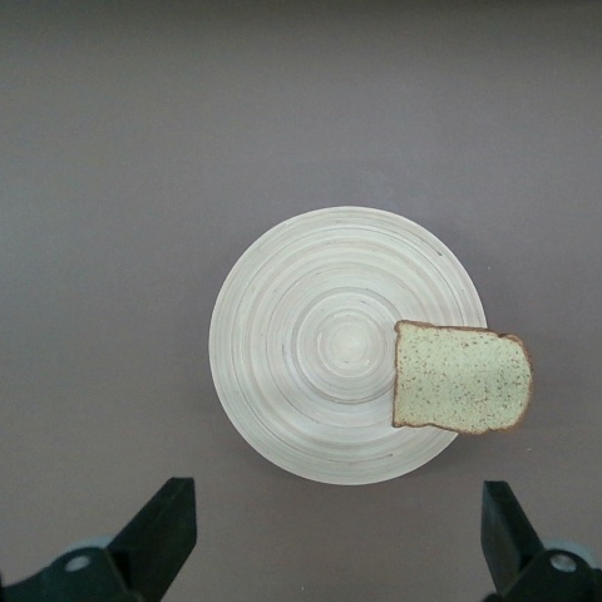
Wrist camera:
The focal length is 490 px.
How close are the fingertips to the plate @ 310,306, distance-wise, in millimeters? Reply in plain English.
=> The straight-line distance between the gripper tips and the plate @ 310,306 is 388 mm.
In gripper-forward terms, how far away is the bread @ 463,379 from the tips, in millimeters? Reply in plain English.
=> In the pointing direction, the distance still to close between the jaws and the bread @ 463,379 is 335 mm.
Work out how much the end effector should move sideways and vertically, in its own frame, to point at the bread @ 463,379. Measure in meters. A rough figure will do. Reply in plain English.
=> The in-plane displacement from the gripper axis to the bread @ 463,379 amounts to 0.10 m to the right and 0.04 m down.
